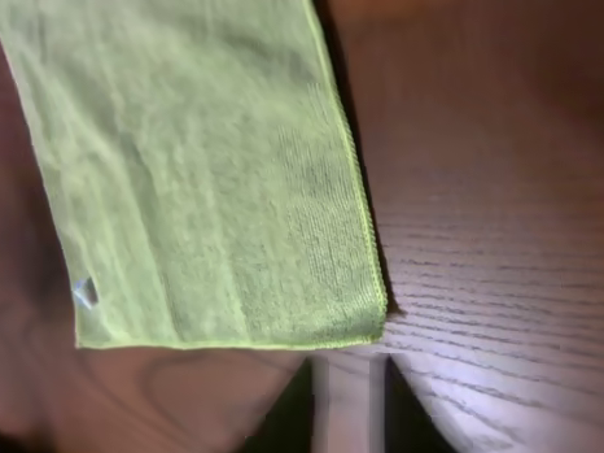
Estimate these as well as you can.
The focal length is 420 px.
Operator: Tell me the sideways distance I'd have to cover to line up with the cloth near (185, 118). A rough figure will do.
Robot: Left: 9 cm.
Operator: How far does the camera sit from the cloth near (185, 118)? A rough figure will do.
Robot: 25 cm.
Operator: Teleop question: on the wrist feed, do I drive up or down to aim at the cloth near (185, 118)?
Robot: Up.
